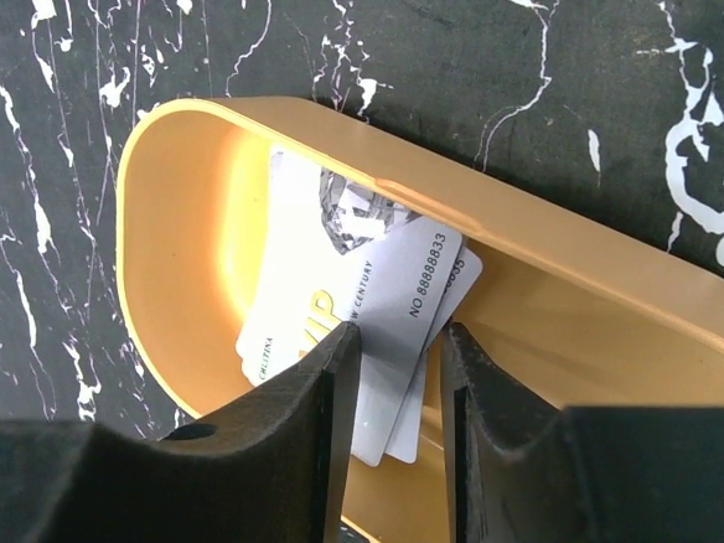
How far back from the lens is the surface at column 260, row 345? 16.9 cm.
Say whether the surface at column 322, row 218 is located less than 40 cm from the camera that shot this. (yes/no) Yes.
Find the distance between the surface at column 9, row 376 and the camera. 36.8 cm.
How far would I have to move to get from the surface at column 360, row 300 to the surface at column 260, row 345 in a straight line? 4.2 cm.
